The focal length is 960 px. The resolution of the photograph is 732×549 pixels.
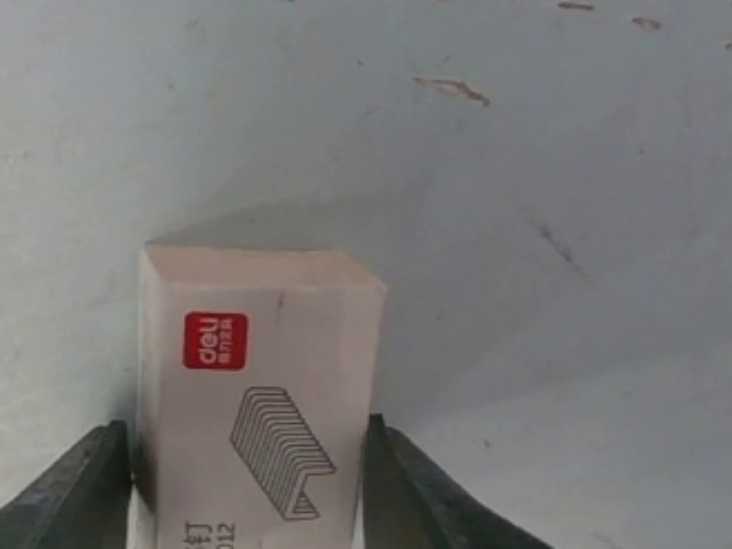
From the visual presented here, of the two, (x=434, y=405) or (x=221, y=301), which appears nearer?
(x=221, y=301)

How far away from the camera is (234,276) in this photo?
125mm

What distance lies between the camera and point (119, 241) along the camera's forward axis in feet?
0.45

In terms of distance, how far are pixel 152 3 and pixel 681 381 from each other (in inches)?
4.16

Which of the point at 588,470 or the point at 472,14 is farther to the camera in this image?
the point at 588,470

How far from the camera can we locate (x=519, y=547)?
0.09m

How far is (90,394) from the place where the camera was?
14.3 centimetres

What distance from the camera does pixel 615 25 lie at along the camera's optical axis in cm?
14.2

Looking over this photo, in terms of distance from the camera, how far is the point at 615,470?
171 mm

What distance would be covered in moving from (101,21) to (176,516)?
68mm

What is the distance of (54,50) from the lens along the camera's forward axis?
0.12 metres

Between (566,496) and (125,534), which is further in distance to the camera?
(566,496)

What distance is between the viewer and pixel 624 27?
14.2 cm

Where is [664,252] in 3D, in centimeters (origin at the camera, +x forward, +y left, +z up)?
(15.8, -4.6, 0.3)

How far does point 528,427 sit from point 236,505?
0.06m

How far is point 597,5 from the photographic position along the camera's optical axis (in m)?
0.14

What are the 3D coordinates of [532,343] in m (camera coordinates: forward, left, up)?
(0.158, -0.026, -0.011)

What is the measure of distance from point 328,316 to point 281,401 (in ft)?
0.04

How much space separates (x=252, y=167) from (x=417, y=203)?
0.083 ft

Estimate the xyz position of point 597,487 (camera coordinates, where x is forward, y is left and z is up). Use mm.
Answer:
(172, -40, -38)
